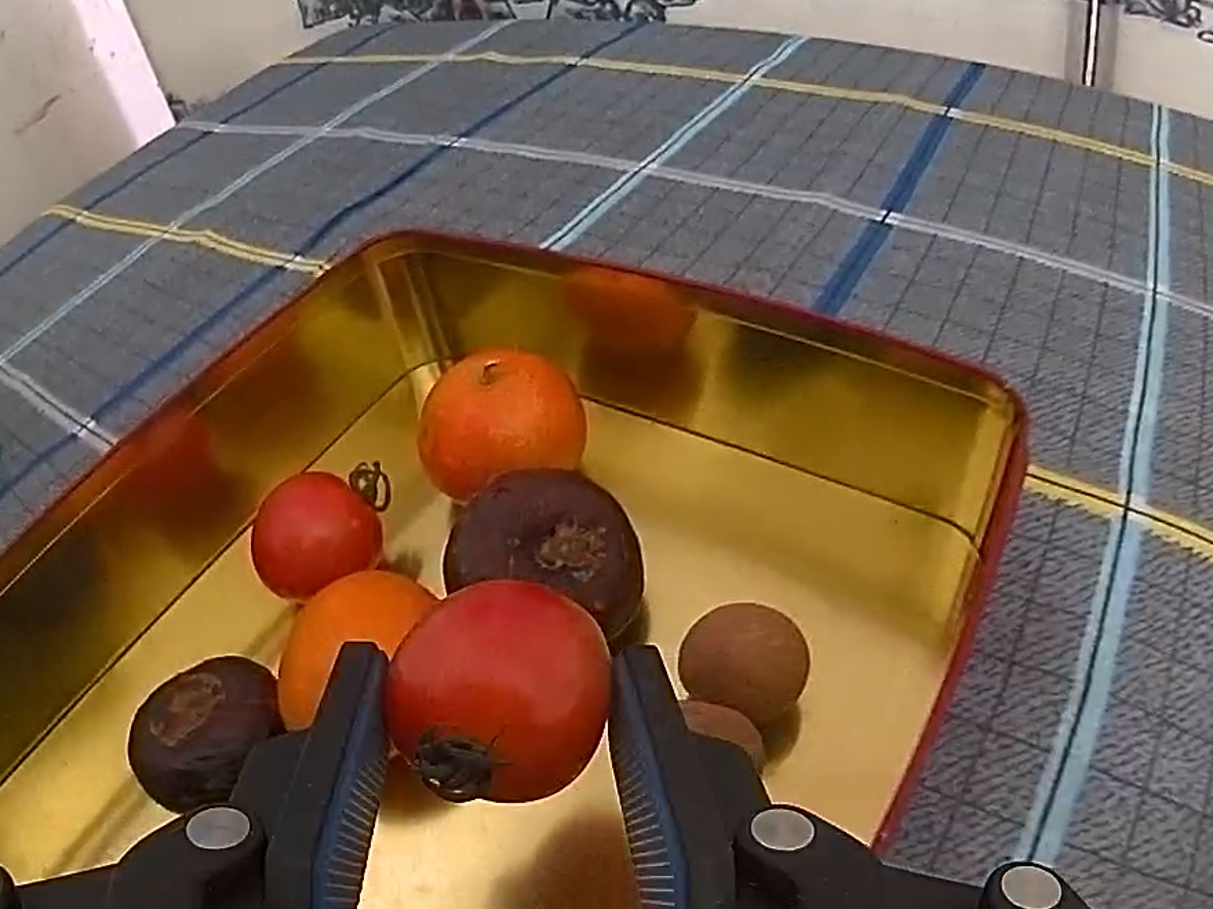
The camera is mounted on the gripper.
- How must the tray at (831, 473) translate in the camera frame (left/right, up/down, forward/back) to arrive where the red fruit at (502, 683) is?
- Left: 8.0 cm / down: 2.4 cm / back: 8.9 cm
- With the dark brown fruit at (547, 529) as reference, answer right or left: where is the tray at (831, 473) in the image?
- Right
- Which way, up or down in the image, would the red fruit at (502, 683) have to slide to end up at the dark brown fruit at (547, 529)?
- Up
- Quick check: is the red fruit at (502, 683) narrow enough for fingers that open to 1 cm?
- Nope
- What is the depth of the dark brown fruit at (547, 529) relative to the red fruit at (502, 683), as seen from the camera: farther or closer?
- Farther
